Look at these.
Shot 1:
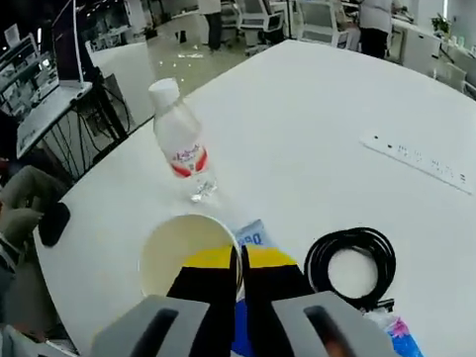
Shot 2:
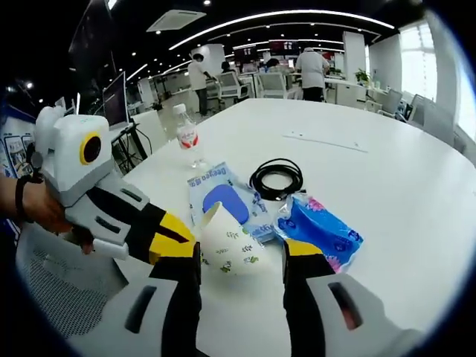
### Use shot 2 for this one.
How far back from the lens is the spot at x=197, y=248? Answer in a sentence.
Seen from the camera, the spot at x=197, y=248 lies at a depth of 9.5 centimeters.

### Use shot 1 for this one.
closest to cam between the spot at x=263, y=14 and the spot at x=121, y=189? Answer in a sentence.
Between the spot at x=263, y=14 and the spot at x=121, y=189, the one closer to the camera is the spot at x=121, y=189.

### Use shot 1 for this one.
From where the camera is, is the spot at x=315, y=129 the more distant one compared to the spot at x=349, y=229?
yes

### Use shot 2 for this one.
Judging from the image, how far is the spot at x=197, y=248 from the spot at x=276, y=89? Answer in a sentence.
In the real scene, the spot at x=197, y=248 and the spot at x=276, y=89 are separated by 257.2 centimeters, point to point.

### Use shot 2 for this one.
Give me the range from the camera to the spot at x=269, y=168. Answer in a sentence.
The spot at x=269, y=168 sits 35.5 centimeters from the camera.

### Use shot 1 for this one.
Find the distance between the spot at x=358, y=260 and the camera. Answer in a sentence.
In camera coordinates, the spot at x=358, y=260 has a depth of 21.3 centimeters.

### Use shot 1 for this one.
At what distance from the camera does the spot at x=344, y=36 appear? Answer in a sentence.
The spot at x=344, y=36 has a depth from the camera of 163.7 centimeters.

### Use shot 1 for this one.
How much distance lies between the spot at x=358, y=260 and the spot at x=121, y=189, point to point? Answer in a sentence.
A straight line from the spot at x=358, y=260 to the spot at x=121, y=189 would be 39.1 centimeters long.

